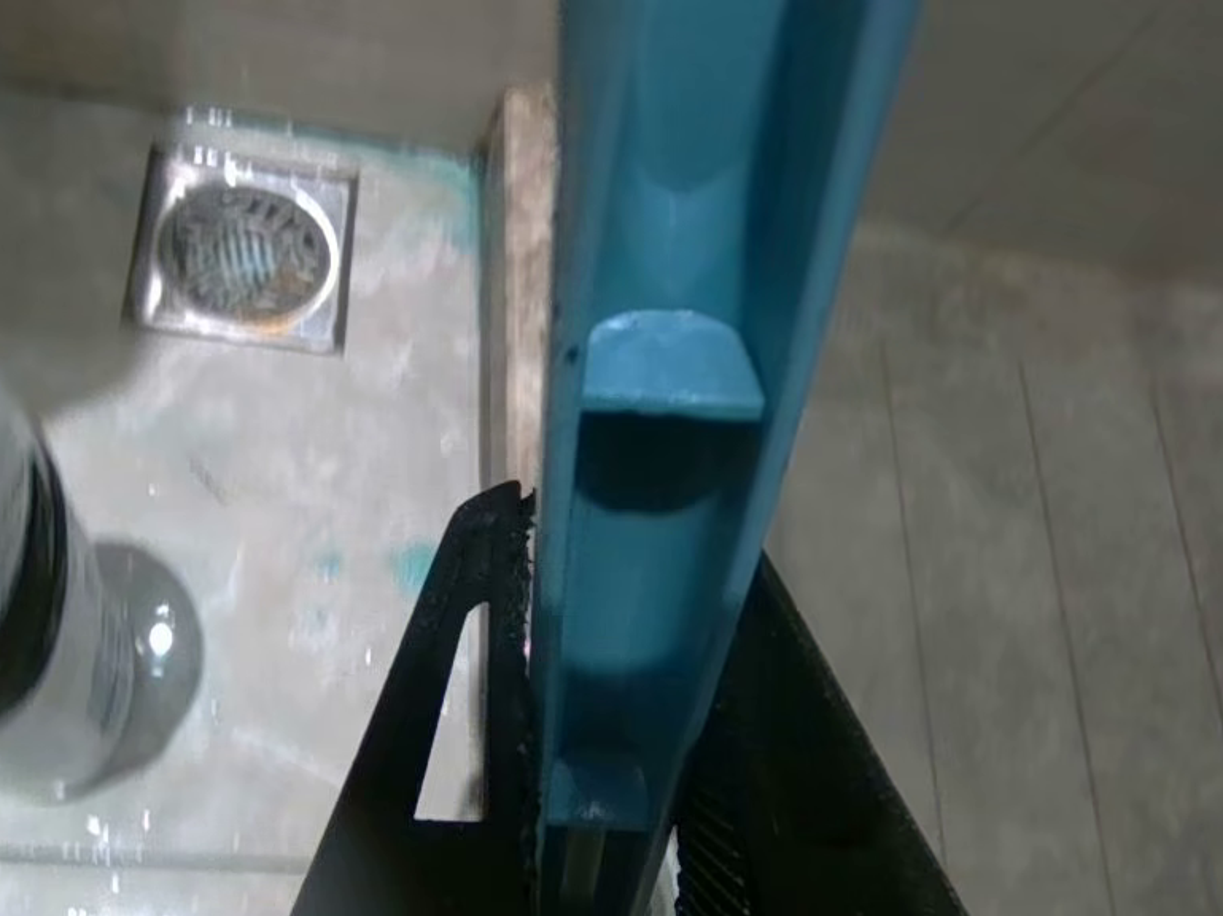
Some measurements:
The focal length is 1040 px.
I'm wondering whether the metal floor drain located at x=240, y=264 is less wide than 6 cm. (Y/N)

N

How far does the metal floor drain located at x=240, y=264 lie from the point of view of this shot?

473 mm

